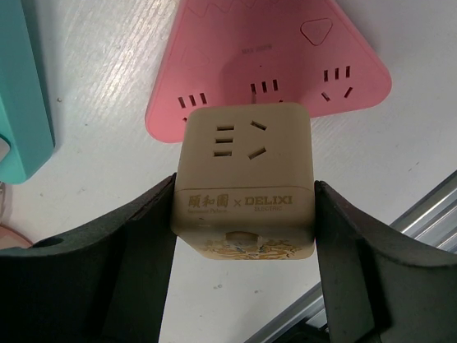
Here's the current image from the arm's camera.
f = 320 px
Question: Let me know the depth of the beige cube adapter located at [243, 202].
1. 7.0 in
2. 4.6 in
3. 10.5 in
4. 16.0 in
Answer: 2

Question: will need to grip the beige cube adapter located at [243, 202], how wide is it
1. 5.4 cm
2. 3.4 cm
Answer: 1

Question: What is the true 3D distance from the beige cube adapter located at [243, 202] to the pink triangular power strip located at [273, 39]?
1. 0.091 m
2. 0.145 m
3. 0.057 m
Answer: 1

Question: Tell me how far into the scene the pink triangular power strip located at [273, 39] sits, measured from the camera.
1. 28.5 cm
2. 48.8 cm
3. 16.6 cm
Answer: 3

